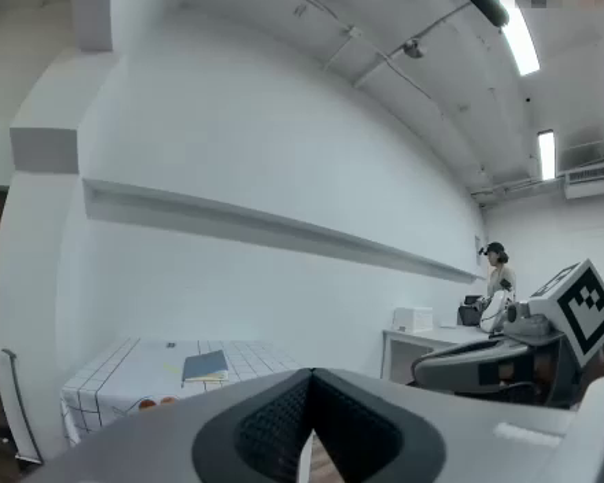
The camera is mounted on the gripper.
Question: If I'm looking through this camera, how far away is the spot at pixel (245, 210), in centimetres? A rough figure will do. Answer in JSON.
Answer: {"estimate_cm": 111}

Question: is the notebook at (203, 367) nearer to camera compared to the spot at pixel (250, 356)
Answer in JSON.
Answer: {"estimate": true}

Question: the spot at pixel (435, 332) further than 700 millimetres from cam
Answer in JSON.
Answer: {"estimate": true}

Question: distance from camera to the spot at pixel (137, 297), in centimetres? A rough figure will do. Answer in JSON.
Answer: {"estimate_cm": 85}

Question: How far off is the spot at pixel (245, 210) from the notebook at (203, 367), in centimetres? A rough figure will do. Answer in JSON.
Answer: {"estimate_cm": 78}

